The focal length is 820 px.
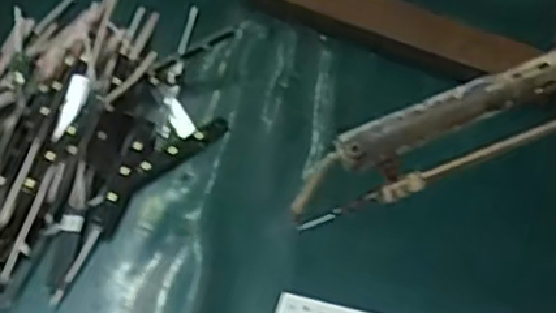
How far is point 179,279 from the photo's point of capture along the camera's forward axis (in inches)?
16.00

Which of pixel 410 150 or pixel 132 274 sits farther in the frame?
pixel 132 274

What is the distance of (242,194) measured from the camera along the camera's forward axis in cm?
43.6

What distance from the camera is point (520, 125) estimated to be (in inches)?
10.70

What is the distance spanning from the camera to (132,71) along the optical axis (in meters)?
0.463

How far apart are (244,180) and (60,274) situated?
4.08 inches

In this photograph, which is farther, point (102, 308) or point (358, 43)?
point (358, 43)

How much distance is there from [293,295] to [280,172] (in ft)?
0.242

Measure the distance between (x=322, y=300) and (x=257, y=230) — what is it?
5.4 cm

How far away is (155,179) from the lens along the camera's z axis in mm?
439

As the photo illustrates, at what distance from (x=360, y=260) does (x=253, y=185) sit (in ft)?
0.266

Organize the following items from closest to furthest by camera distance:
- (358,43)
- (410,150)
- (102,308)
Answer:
(410,150), (102,308), (358,43)

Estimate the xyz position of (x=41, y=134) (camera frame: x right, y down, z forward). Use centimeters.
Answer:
(-12.1, -1.1, 42.8)

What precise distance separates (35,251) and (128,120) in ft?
0.285

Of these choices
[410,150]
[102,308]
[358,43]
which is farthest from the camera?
[358,43]

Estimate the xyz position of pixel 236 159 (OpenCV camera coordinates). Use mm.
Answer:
(-22, 2, 447)

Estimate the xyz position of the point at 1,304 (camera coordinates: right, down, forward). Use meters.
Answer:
(-0.132, 0.071, 0.403)

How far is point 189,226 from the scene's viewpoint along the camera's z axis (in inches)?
16.68

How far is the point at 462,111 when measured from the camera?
268 mm

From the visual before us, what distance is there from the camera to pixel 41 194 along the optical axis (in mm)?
420

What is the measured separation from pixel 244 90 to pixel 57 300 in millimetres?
154

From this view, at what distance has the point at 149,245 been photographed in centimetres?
41.9
